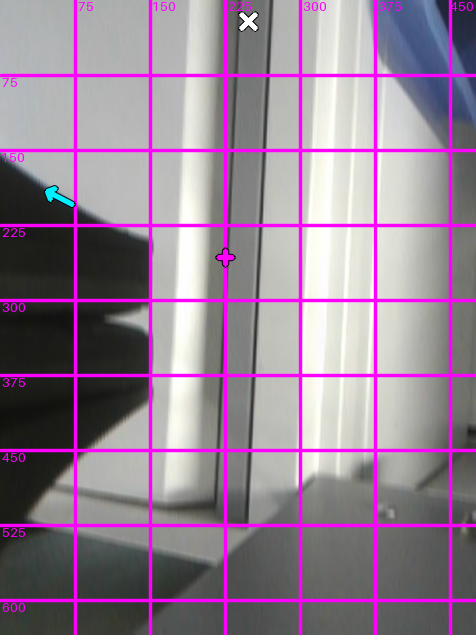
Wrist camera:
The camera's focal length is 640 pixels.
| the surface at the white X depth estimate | 30.1 centimetres |
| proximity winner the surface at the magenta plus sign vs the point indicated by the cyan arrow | The point indicated by the cyan arrow |
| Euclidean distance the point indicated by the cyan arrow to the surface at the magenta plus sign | 22.3 centimetres |
